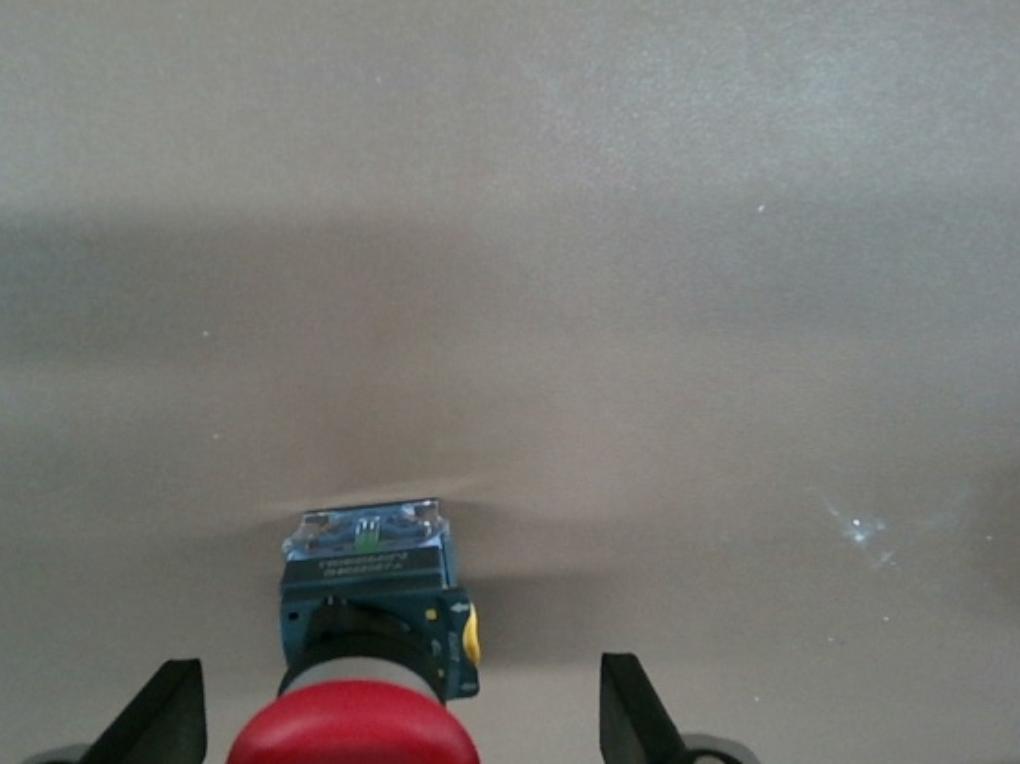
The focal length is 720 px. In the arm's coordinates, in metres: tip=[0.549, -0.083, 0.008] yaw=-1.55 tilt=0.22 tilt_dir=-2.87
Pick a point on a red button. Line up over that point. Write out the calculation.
Red button: pixel (354, 761)
Spot straight below the gripper: (405, 626)
Gap right in the picture: about -0.006 m
Gap up in the picture: about 0.029 m (measured in the arm's xy plane; from this camera angle, the point appears below the landing spot)
Picture right, in the arm's axes = (cos(yaw), sin(yaw)) = (cos(-1.55), sin(-1.55)) = (0.021, -1.000)
Picture up, in the arm's axes = (-sin(yaw), cos(yaw)) = (1.000, 0.021)
Move = gap right * picture right + gap up * picture up = -0.006 * (0.021, -1.000) + 0.029 * (1.000, 0.021) = (0.029, 0.007) m
New position = tip + move = (0.549, -0.083) + (0.029, 0.007) = (0.578, -0.076) m
Distance to move = sqrt(0.029^2 + 0.007^2) = 0.030 m
Lined up already (within 0.02 m)? 0.030 >= 0.02, so no
